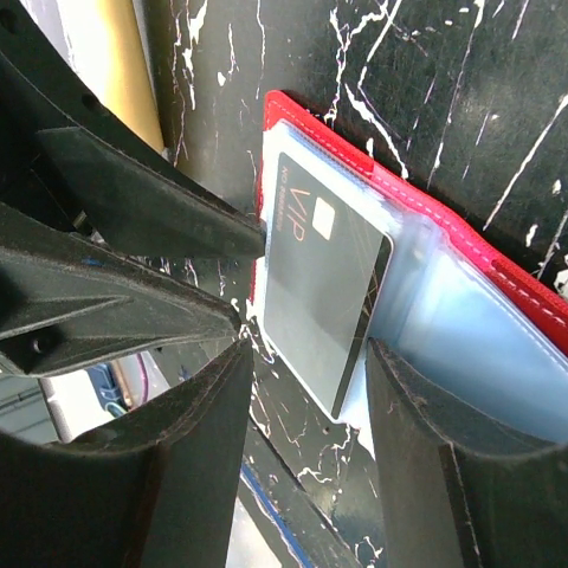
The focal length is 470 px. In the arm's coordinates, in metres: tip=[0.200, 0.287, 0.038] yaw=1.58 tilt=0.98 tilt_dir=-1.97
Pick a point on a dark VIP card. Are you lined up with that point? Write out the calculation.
Dark VIP card: at (329, 257)
Going straight down, the gripper lands at: (336, 338)
Gap right in the image ~ -0.004 m
Gap up in the image ~ 0.028 m
Image right, in the arm's axes = (cos(yaw), sin(yaw)) = (cos(1.58), sin(1.58)) = (-0.009, 1.000)
Image up, in the arm's axes = (-sin(yaw), cos(yaw)) = (-1.000, -0.009)
Move = gap right * image right + gap up * image up = -0.004 * (-0.009, 1.000) + 0.028 * (-1.000, -0.009) = (-0.028, -0.004) m
Goal = tip + move = (0.200, 0.287) + (-0.028, -0.004) = (0.172, 0.283) m
Length of the move = sqrt((-0.028)**2 + (-0.004)**2) = 0.028 m
Lined up (within 0.02 m)? 0.028 >= 0.02, so no
